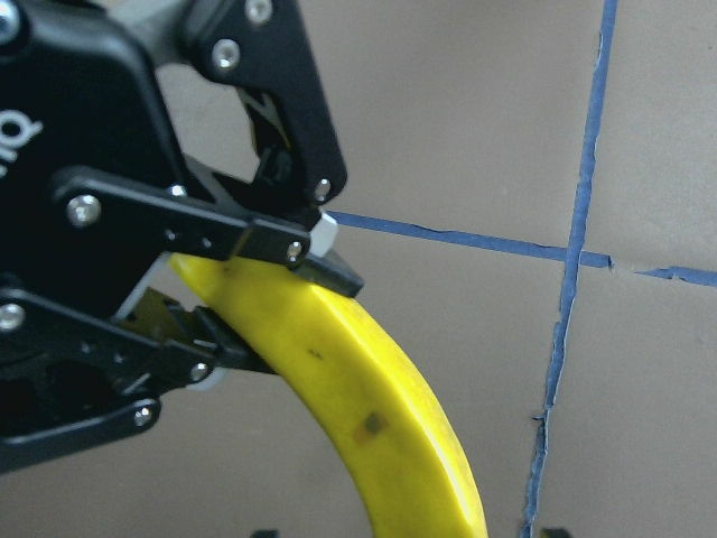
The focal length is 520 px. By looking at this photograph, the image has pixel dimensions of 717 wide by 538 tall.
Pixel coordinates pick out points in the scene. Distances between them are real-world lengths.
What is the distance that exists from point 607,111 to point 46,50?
39.1 centimetres

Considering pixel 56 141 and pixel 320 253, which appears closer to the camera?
pixel 56 141

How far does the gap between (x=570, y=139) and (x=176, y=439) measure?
360mm

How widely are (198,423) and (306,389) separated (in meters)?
0.261

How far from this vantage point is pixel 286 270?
14.1 centimetres

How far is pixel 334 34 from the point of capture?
0.476 metres

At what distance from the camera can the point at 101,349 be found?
0.369 ft

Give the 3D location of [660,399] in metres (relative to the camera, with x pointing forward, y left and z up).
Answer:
(0.309, -0.180, -0.079)

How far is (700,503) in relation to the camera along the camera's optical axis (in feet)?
0.939

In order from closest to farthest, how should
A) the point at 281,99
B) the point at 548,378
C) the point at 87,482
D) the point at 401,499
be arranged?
the point at 281,99, the point at 401,499, the point at 548,378, the point at 87,482

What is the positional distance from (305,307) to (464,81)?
342 millimetres

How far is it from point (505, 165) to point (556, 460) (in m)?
0.207

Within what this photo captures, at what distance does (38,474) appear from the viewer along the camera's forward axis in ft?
1.259

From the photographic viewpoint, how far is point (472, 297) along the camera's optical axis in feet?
1.173

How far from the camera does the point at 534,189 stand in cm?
37.6

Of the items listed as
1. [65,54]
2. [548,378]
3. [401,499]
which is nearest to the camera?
[65,54]

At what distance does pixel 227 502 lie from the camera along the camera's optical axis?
13.59 inches

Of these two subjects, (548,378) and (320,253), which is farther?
(548,378)

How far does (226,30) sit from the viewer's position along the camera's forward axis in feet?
0.320

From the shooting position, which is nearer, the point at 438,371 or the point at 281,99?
the point at 281,99

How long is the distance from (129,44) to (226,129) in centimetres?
39.2

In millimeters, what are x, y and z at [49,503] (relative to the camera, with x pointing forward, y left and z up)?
(373, 225, -171)

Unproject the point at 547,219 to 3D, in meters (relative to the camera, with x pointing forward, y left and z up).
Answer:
(0.366, -0.132, 0.034)
